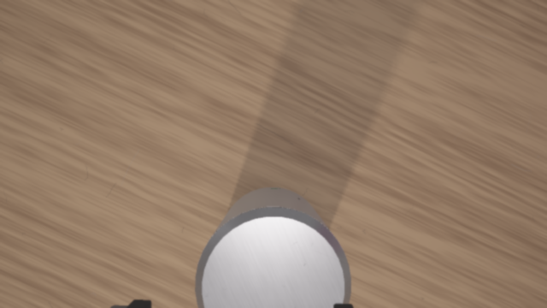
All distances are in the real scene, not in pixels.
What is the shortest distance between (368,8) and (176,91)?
0.506 ft

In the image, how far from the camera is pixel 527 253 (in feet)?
0.97

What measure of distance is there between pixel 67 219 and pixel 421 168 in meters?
0.26

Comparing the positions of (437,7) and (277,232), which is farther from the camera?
(437,7)

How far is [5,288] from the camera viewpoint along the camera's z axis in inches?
11.50

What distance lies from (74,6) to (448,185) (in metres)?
0.30

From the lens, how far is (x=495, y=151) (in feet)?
0.97

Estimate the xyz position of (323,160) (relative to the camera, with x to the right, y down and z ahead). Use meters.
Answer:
(0.037, 0.005, 0.294)

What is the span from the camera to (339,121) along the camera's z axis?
0.963 ft

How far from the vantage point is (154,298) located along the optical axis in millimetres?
293

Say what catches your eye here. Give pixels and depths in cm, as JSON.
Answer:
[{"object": "can", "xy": [273, 257], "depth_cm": 18.4}]

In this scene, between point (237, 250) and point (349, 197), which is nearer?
point (237, 250)

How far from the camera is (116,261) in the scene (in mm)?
293

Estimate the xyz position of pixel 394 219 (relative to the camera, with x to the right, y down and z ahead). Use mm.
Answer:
(90, 48, 295)

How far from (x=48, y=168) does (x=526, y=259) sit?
14.15 inches

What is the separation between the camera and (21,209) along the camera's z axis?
0.957ft

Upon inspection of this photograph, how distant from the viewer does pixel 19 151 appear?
0.29 metres
